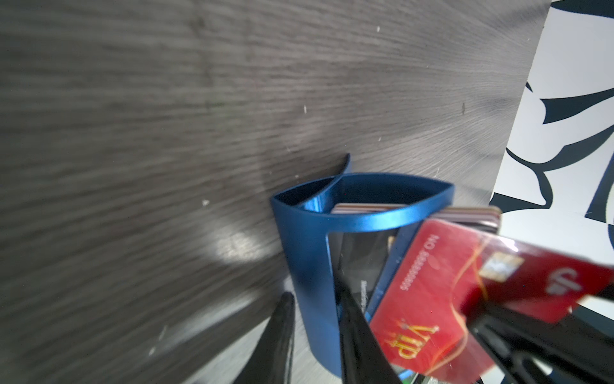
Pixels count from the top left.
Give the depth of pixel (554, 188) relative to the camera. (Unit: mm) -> 418 millimeters
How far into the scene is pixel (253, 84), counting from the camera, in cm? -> 6.4 centimeters
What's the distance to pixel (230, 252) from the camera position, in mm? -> 75 millimeters
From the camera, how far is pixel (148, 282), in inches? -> 2.4 inches
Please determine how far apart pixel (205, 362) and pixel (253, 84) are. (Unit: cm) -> 9.4 centimeters
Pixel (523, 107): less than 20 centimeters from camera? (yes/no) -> no
